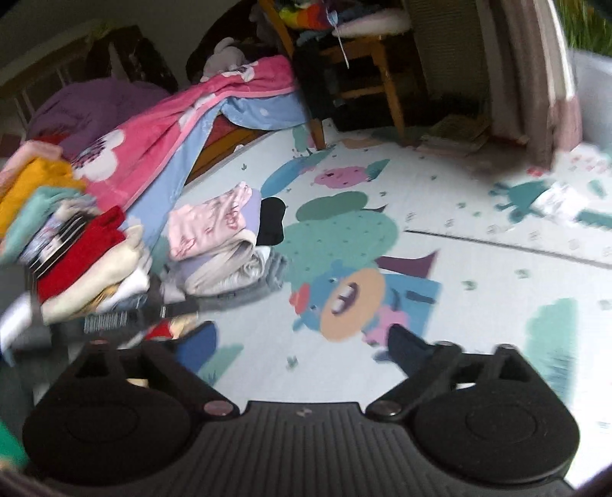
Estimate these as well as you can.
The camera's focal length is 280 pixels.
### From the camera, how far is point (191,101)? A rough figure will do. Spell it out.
sixty-seven centimetres

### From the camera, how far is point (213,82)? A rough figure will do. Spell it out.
seventy-one centimetres

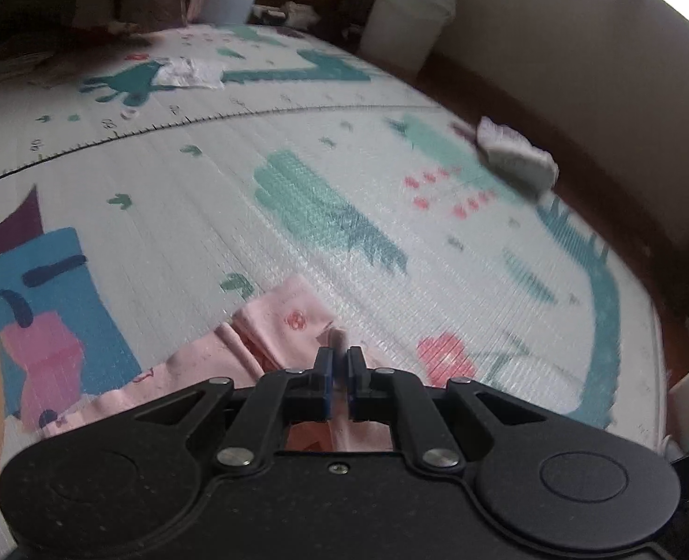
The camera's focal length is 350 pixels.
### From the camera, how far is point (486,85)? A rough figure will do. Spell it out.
one hundred twenty-seven centimetres

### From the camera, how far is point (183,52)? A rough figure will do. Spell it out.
fifty-six centimetres

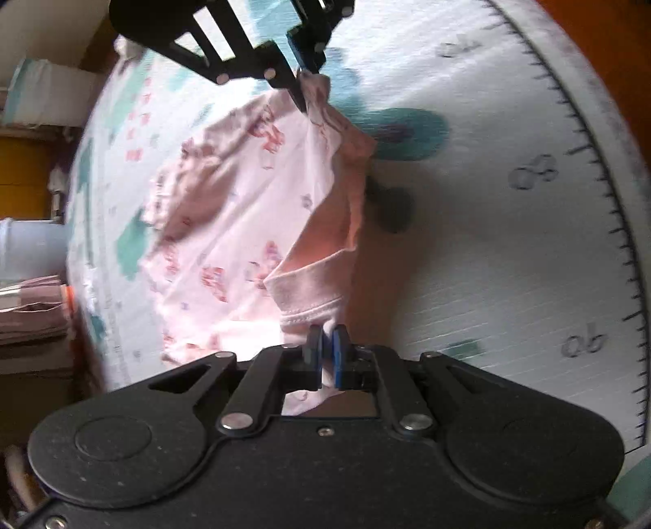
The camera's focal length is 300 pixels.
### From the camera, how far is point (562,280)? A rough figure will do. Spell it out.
eleven centimetres

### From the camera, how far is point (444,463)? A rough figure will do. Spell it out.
five centimetres

